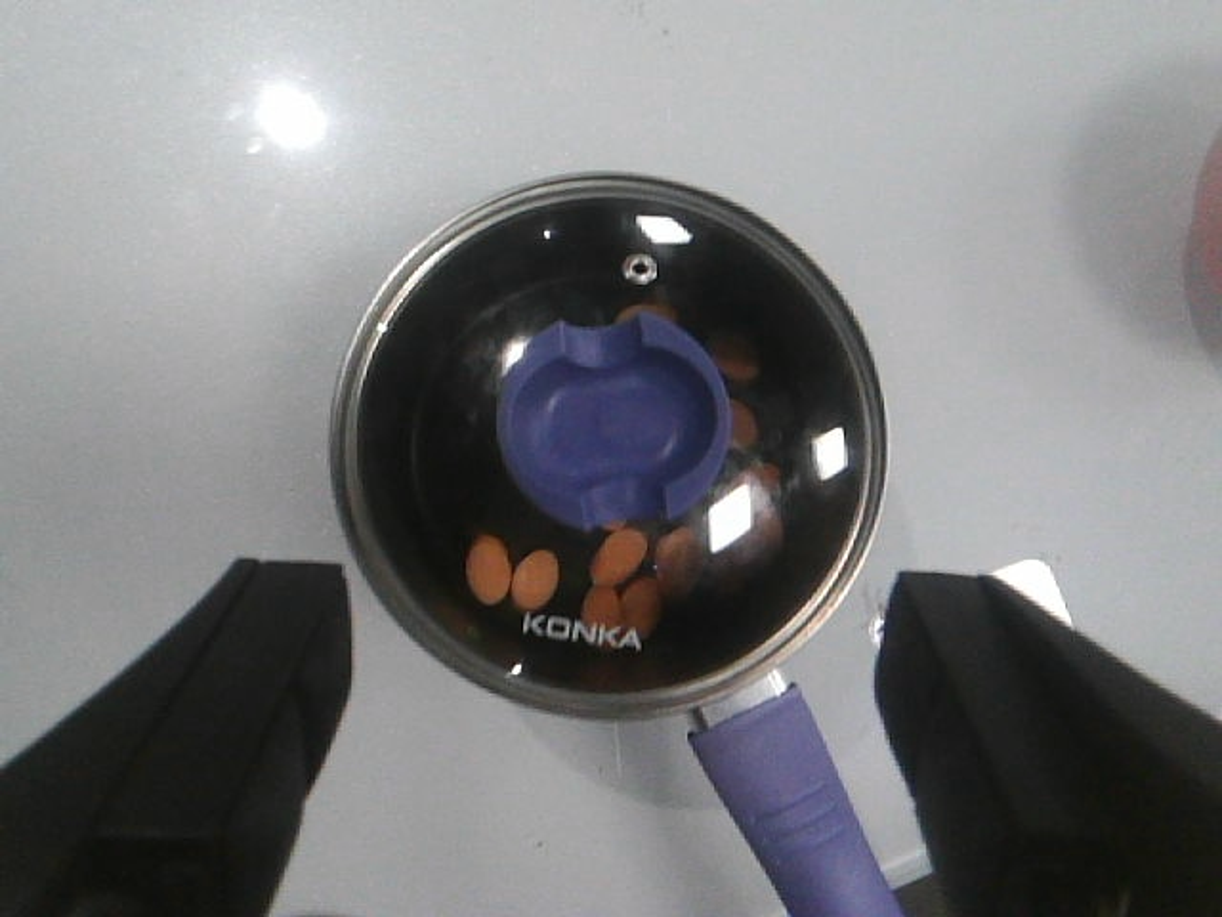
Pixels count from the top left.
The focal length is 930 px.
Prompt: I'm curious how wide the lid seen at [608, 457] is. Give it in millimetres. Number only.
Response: 169

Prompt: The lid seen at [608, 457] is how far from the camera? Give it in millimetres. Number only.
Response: 242

